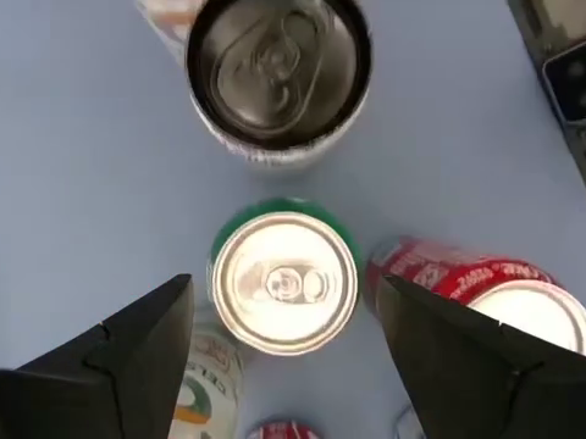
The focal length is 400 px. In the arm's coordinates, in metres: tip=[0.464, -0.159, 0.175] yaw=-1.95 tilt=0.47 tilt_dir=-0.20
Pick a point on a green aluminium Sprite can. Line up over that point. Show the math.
Green aluminium Sprite can: at (282, 267)
Spot straight below the gripper: (286, 286)
Gap right in the picture ≈ -0.001 m
Gap up in the picture ≈ 0.007 m
Picture right, in the arm's axes = (cos(yaw), sin(yaw)) = (cos(-1.95), sin(-1.95)) = (-0.370, -0.929)
Picture up, in the arm's axes = (-sin(yaw), cos(yaw)) = (0.929, -0.370)
Move = gap right × picture right + gap up × picture up = -0.001 × (-0.370, -0.929) + 0.007 × (0.929, -0.370) = (0.007, -0.002) m
New position = tip + move = (0.464, -0.159) + (0.007, -0.002) = (0.471, -0.161) m
Distance to move = √(0.007² + (-0.002)²) = 0.007 m
Lined up before the move (within 0.02 m)? 0.007 < 0.02, so yes
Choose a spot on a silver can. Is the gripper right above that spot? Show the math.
Silver can: at (278, 60)
Spot straight below the gripper: (286, 286)
Gap right in the picture ≈ -0.001 m
Gap up in the picture ≈ 0.067 m
Picture right, in the arm's axes = (cos(yaw), sin(yaw)) = (cos(-1.95), sin(-1.95)) = (-0.370, -0.929)
Picture up, in the arm's axes = (-sin(yaw), cos(yaw)) = (0.929, -0.370)
Move = gap right × picture right + gap up × picture up = -0.001 × (-0.370, -0.929) + 0.067 × (0.929, -0.370) = (0.063, -0.024) m
New position = tip + move = (0.464, -0.159) + (0.063, -0.024) = (0.527, -0.183) m
Distance to move = √(0.063² + (-0.024)²) = 0.067 m
Lined up (within 0.02 m)? 0.067 ≥ 0.02, so no
